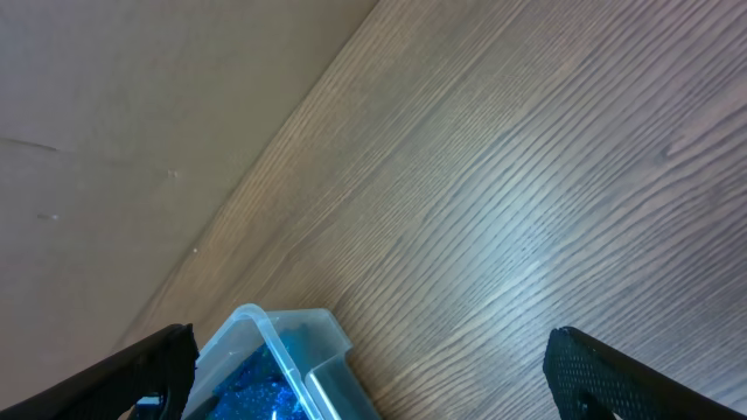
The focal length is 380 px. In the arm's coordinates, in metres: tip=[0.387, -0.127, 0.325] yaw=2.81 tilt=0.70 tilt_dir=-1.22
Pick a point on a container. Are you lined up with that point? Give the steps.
Container: pixel (309, 357)
Spot straight below the gripper: (524, 270)
Gap right in the image ≈ -0.215 m
Gap up in the image ≈ -0.098 m
Image right, in the arm's axes = (cos(yaw), sin(yaw)) = (cos(2.81), sin(2.81)) = (-0.946, 0.326)
Image up, in the arm's axes = (-sin(yaw), cos(yaw)) = (-0.326, -0.946)
Move = gap right · image right + gap up · image up = -0.215 · (-0.946, 0.326) + (-0.098) · (-0.326, -0.946) = (0.235, 0.023) m
New position = tip + move = (0.387, -0.127) + (0.235, 0.023) = (0.622, -0.104) m
Length of the move = √(0.235² + 0.023²) = 0.236 m
Lined up (within 0.02 m)? 0.236 ≥ 0.02, so no
